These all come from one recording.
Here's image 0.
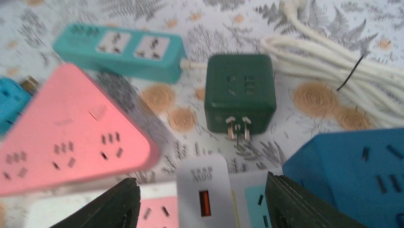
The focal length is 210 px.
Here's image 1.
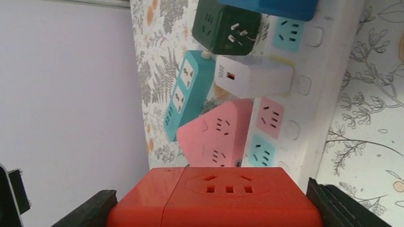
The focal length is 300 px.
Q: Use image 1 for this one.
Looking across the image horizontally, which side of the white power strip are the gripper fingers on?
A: left
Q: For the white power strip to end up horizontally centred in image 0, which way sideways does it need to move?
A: right
